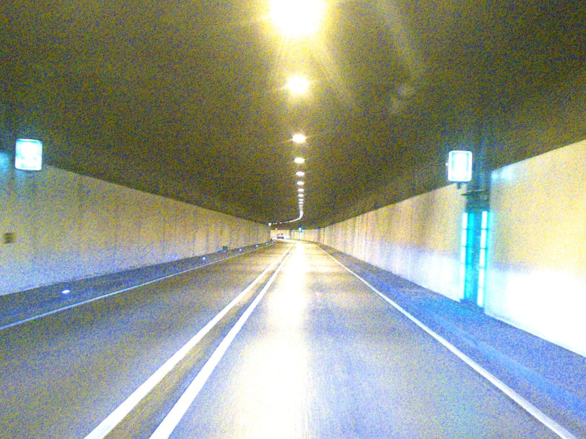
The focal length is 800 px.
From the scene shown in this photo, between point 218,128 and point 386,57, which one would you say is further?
point 218,128

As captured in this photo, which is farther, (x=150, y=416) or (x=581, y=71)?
(x=581, y=71)

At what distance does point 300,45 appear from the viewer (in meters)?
14.8

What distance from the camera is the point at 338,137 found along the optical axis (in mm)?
28287

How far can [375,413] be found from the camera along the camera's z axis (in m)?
7.03

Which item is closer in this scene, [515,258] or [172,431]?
[172,431]

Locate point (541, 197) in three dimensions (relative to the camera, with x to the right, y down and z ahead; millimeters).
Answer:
(3774, -314, 12009)

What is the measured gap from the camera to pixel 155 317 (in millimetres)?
14525

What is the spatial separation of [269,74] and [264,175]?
98.7 ft

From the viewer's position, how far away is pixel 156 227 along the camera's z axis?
107 ft

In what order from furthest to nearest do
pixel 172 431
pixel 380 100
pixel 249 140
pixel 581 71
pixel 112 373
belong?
1. pixel 249 140
2. pixel 380 100
3. pixel 581 71
4. pixel 112 373
5. pixel 172 431

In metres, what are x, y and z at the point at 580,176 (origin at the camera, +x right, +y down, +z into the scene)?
(3.76, -0.53, 10.32)

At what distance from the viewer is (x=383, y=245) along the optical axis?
1379 inches

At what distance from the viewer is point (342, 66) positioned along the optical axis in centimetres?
1620

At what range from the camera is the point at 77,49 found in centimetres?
1614

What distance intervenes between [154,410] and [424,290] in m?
16.4

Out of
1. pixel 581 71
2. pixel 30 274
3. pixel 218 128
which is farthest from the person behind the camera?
pixel 218 128

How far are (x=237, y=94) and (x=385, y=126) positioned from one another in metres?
6.58

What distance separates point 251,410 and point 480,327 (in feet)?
24.1

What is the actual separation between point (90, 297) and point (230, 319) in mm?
5118

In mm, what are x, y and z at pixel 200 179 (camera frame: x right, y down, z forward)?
(-5211, -2146, 45485)

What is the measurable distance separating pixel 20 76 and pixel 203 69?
3.73 metres

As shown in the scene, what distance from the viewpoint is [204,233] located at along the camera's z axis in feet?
161
